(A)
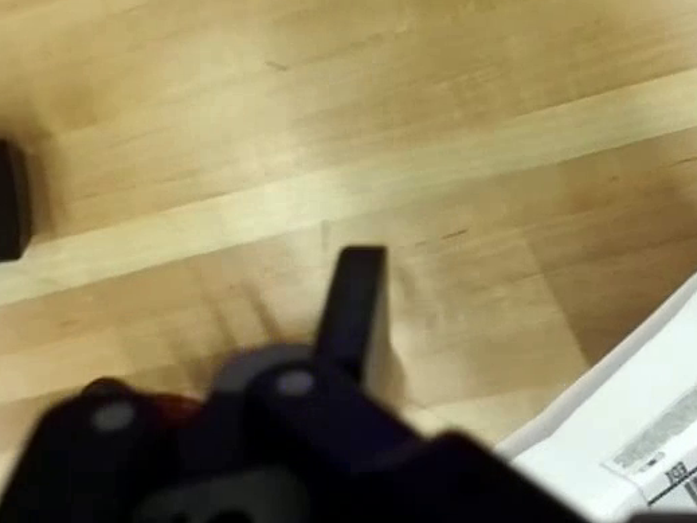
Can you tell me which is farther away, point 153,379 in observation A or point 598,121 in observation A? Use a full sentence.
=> As for point 153,379 in observation A and point 598,121 in observation A, the farther away is point 153,379 in observation A.
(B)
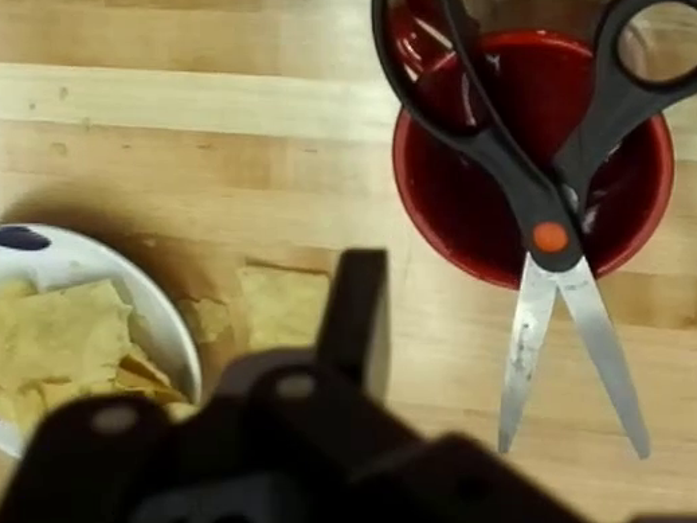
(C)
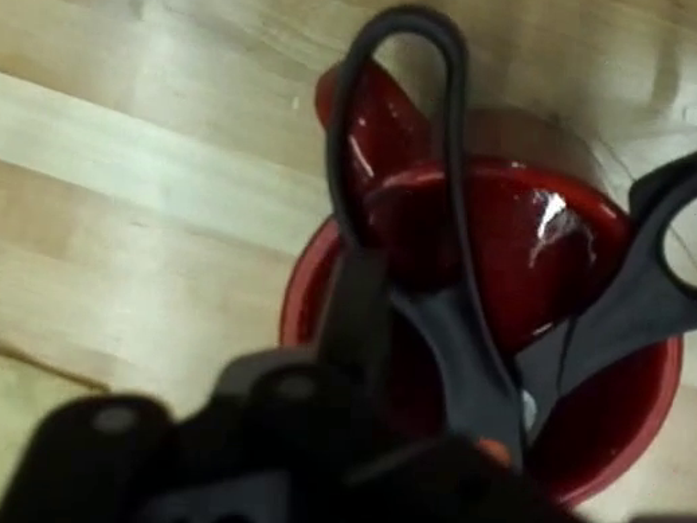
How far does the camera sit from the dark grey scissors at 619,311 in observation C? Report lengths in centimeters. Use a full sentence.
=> As far as I can tell, the dark grey scissors at 619,311 in observation C is 20.2 centimeters from the camera.
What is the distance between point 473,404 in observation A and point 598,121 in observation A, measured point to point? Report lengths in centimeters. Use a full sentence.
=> Taking depth into account, point 473,404 in observation A and point 598,121 in observation A are 15.5 centimeters apart.
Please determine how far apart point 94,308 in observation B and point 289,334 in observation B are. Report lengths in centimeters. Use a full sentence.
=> Measured in 3D, the distance from point 94,308 in observation B to point 289,334 in observation B is 8.6 centimeters.
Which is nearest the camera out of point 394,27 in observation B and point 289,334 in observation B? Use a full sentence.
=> Comparing point 394,27 in observation B with point 289,334 in observation B, the nearer to the camera is point 394,27 in observation B.
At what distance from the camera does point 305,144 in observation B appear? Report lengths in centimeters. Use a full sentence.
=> From the lens, point 305,144 in observation B is about 42.0 centimeters away.
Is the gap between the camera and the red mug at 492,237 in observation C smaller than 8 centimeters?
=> No
